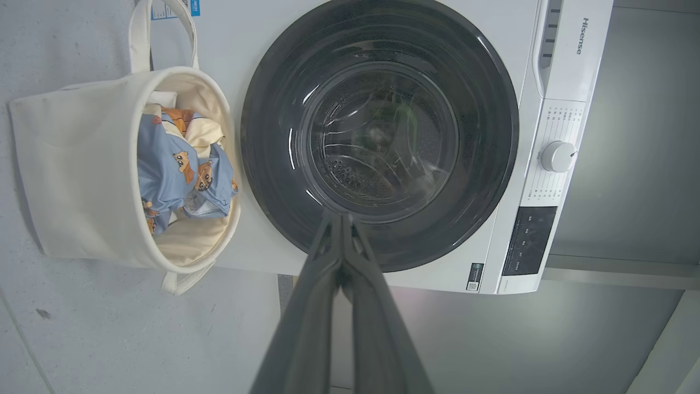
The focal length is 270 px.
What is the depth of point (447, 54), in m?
0.432
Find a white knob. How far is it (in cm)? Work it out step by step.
Position in the image: (558, 156)
Edge pixels: (542, 149), (571, 162)
Apparent size = √((571 − 542)² + (162 − 149)²) = 32 px
Actual size ≈ 5.2 cm
Distance from the camera = focal length × actual size / apparent size = 270 × 5.2 / 32 = 43.9 cm
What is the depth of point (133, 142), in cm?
29.4
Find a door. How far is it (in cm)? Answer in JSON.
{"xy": [377, 131], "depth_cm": 51.7}
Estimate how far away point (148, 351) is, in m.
0.579
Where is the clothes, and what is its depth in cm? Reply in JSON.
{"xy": [175, 169], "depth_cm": 34.7}
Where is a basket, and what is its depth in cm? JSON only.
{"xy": [71, 164], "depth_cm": 31.5}
